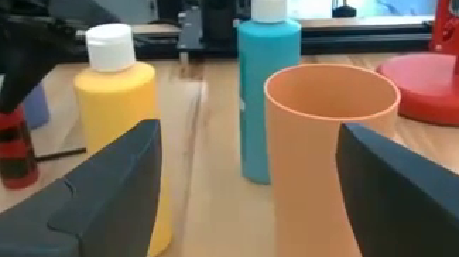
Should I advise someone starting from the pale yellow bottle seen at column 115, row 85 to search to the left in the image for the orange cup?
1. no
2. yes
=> 1.
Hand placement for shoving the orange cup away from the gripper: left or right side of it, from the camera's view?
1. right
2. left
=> 2.
